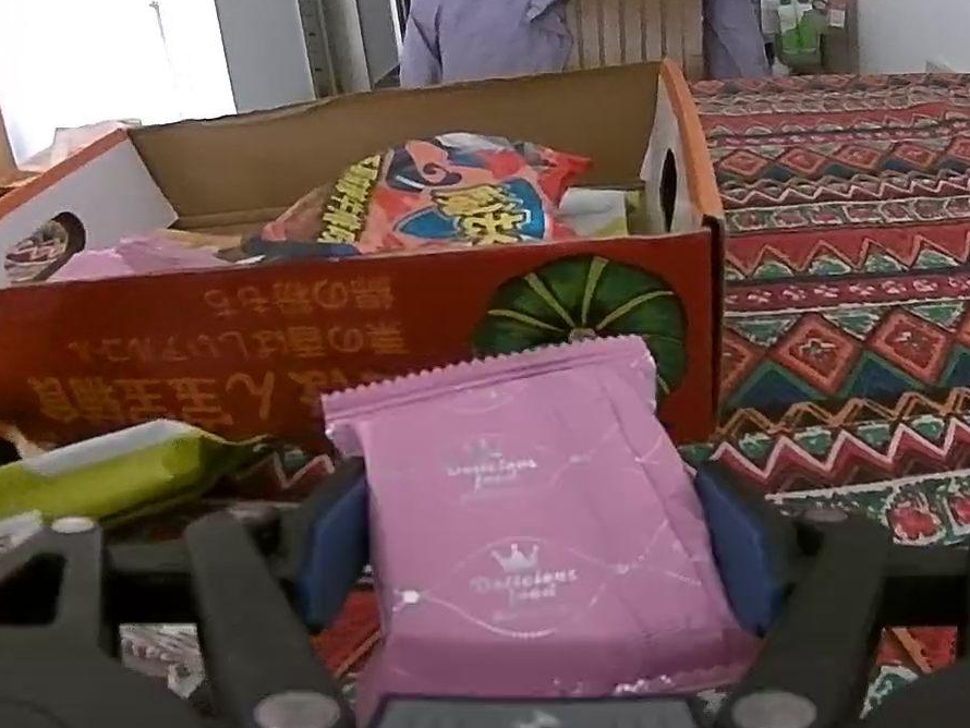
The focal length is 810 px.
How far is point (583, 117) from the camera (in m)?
0.417
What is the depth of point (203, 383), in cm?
24.0
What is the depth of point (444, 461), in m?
0.138
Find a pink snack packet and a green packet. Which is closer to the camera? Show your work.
Pink snack packet: pixel (540, 533), depth ≈ 12.2 cm
Green packet: pixel (141, 469), depth ≈ 20.1 cm
Comparison: 12.2 < 20.1
Answer: pink snack packet
